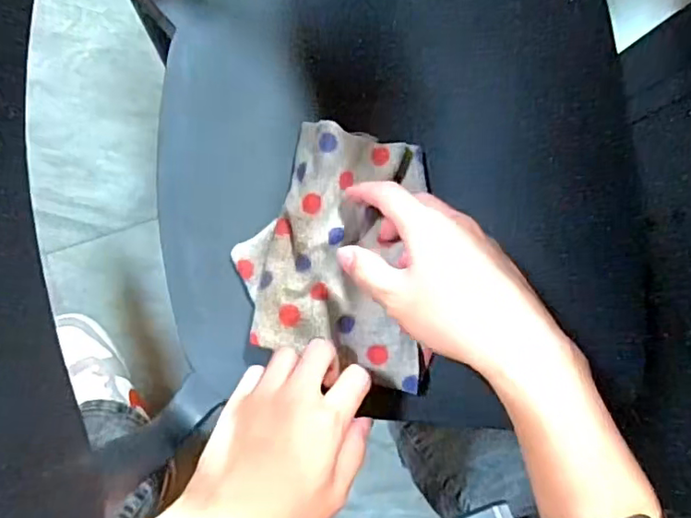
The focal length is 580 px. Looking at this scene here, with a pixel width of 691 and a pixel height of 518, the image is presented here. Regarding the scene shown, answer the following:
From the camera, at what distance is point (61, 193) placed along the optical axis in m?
0.774

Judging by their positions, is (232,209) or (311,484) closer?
(311,484)

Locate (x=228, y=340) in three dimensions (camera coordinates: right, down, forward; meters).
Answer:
(-0.080, 0.056, 0.395)

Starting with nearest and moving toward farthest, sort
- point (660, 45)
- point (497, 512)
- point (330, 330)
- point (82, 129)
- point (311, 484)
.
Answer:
1. point (497, 512)
2. point (311, 484)
3. point (330, 330)
4. point (660, 45)
5. point (82, 129)

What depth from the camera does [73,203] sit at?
0.779 meters

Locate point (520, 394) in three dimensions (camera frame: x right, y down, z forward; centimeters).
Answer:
(8.1, 6.3, 26.6)

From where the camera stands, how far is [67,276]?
2.527 feet

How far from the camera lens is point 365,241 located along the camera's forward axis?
411 mm

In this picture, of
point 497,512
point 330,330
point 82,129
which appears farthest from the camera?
point 82,129

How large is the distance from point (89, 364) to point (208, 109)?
0.439m

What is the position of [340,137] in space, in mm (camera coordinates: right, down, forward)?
(-3, -79, 379)

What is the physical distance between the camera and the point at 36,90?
78.0 centimetres

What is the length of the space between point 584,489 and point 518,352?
0.064m

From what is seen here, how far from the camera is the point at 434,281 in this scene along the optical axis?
0.966ft

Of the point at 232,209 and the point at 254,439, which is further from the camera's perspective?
the point at 232,209

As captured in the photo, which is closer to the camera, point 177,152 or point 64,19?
point 177,152

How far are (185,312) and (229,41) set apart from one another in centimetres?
19.2

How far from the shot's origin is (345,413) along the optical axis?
1.053 ft

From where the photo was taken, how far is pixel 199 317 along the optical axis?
15.53 inches

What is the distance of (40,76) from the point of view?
78.2 centimetres

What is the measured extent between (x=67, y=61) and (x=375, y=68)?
54.8 cm

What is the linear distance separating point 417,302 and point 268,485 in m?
0.119

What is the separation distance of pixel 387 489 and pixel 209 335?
50.9cm
